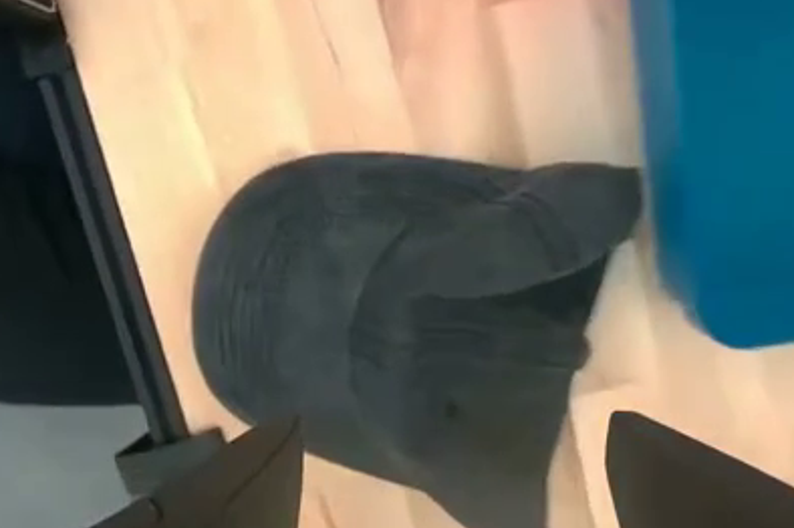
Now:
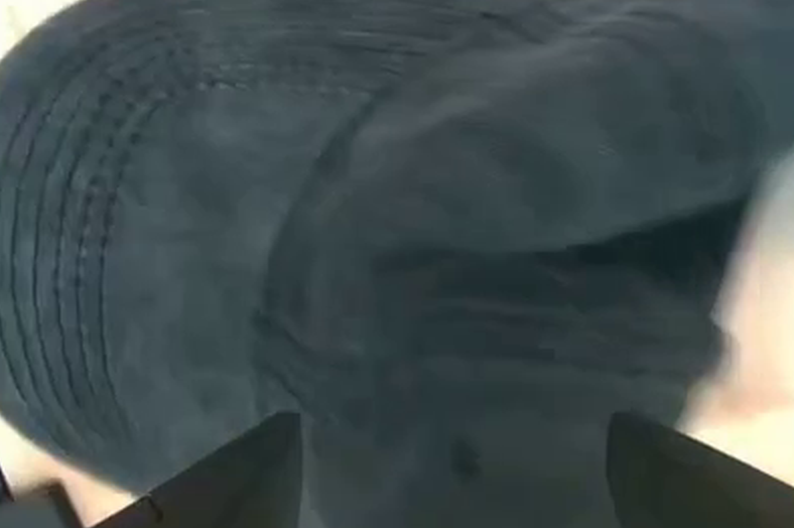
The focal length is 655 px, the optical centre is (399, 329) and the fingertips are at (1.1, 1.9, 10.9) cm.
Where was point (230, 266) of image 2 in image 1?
[340, 304]
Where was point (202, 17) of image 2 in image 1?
[327, 182]
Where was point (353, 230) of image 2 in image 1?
[398, 288]
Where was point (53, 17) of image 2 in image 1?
[250, 180]
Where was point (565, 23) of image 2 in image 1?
[499, 193]
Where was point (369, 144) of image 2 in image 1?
[406, 246]
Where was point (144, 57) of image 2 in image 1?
[299, 202]
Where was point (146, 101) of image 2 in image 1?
[301, 225]
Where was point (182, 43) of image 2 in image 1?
[317, 196]
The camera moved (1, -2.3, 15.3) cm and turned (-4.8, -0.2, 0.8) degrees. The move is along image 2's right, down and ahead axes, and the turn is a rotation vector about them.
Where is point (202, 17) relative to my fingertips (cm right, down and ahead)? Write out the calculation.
In image 1: (327, 182)
Lens distortion: small
Without the rotation = (327, 182) rotated by (4.8, 0.2, -0.8) degrees = (325, 124)
Parallax in x = 325 - 202 = 123 px
Pixels from centre = 325 - 399 = -74 px
Depth = (focal length · move right - pixels from centre · move ahead) / parallax = (655 · 1 - (-74) · 15.3) / 123 = (655 - (-1132.2)) / 123 = 1787.2 / 123 = 14.5 cm
Right of the camera = (x - centre x) · depth / focal length = (202 - 399) · 14.5 / 655 = -4.4 cm
Down from the camera = (y - centre y) · depth / focal length = (17 - 329) · 14.5 / 655 = -6.9 cm
Offset = (right, down, depth) - fingertips = (-4.4, -6.9, 14.5) - (1.1, 1.9, 10.9) = (-5.5, -8.8, 3.6) cm
Between the fingers? no
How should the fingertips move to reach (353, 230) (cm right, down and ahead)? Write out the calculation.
In image 1: (398, 288)
Lens distortion: small
Without the rotation = (398, 288) rotated by (4.8, 0.2, -0.8) degrees = (399, 232)
Parallax in x = 399 - 353 = 46 px
Pixels from centre = 399 - 399 = 0 px
Depth = (focal length · move right - pixels from centre · move ahead) / parallax = (655 · 1 - 0 · 15.3) / 46 = (655 - 0) / 46 = 655 / 46 = 14.2 cm
Right of the camera = (x - centre x) · depth / focal length = (353 - 399) · 14.2 / 655 = -1.0 cm
Down from the camera = (y - centre y) · depth / focal length = (230 - 329) · 14.2 / 655 = -2.1 cm
Offset = (right, down, depth) - fingertips = (-1.0, -2.1, 14.2) - (1.1, 1.9, 10.9) = (-2.1, -4.0, 3.3) cm
Between the fingers? no
